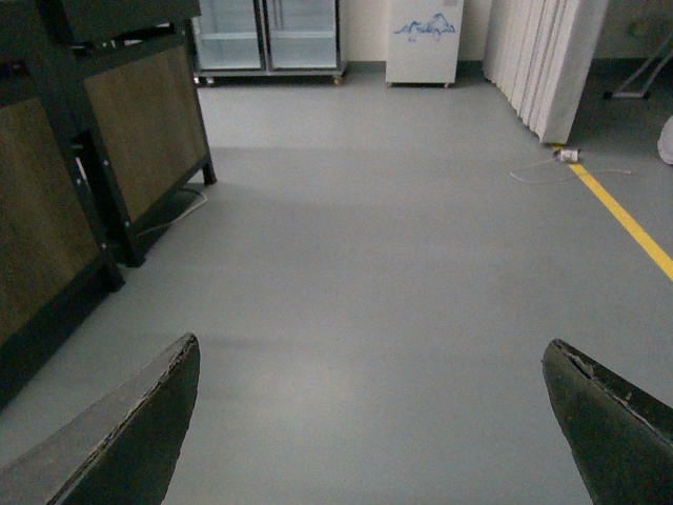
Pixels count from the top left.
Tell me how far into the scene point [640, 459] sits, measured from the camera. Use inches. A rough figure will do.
3 in.

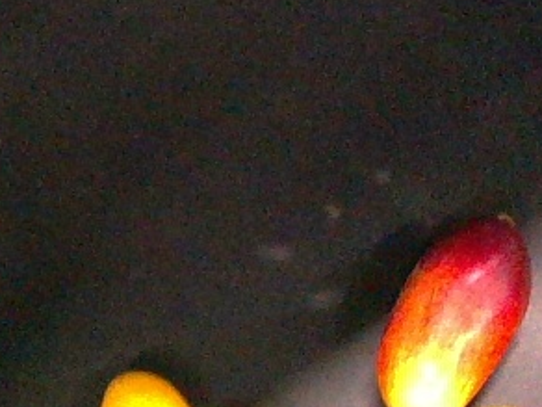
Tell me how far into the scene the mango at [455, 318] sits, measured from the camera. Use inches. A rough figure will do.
15 in.

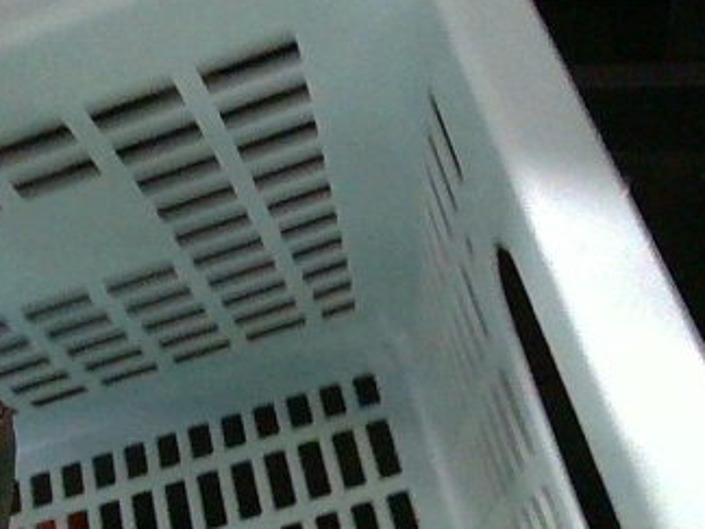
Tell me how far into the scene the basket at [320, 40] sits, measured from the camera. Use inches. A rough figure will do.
8 in.

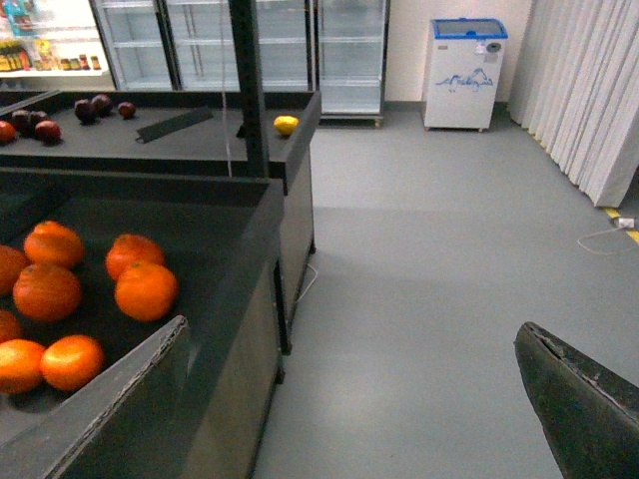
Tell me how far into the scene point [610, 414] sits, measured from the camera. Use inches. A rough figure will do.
3 in.

